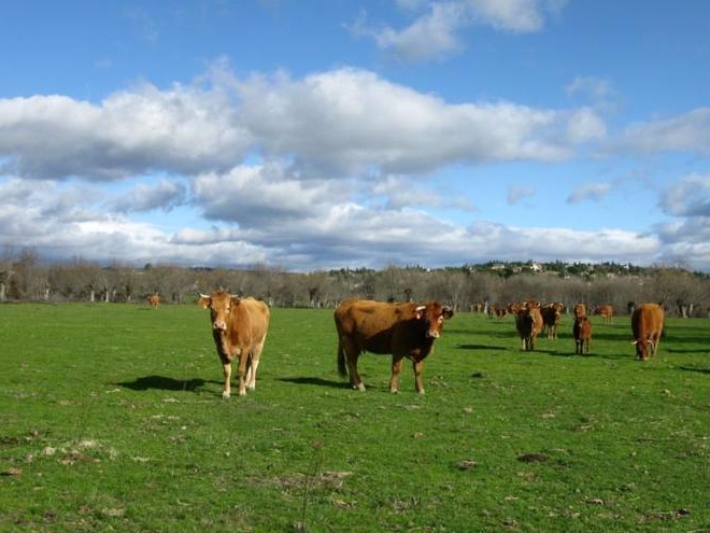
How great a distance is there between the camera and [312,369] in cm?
2219

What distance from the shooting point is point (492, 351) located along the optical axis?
100 feet

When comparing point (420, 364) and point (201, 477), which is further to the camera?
point (420, 364)

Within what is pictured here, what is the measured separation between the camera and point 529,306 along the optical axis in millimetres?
32423

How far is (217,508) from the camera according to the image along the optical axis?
7.87 m

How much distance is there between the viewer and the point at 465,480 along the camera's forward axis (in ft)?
30.0

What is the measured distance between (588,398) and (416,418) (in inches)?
211

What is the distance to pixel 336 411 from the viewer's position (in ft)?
46.4

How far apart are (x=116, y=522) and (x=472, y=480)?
4.30m

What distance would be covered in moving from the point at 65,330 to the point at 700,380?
103ft

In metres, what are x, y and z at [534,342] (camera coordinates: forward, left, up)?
(32.81, -8.31, -3.55)

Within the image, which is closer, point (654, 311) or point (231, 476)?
point (231, 476)

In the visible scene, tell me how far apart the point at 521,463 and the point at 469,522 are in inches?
112

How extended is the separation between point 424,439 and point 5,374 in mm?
12959

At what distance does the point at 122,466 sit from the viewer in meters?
9.59

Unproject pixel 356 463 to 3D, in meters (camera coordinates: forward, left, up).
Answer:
(10.00, -0.03, -2.74)

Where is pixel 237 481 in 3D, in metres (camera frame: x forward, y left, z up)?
(9.00, 1.45, -2.67)

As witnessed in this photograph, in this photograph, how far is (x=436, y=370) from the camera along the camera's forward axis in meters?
22.3

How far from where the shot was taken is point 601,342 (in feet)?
122

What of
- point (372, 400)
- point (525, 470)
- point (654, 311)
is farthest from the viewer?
point (654, 311)

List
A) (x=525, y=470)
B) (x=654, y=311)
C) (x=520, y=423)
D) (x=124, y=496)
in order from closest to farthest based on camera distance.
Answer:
(x=124, y=496)
(x=525, y=470)
(x=520, y=423)
(x=654, y=311)

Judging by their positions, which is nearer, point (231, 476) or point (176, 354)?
point (231, 476)

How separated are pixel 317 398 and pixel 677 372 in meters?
13.3
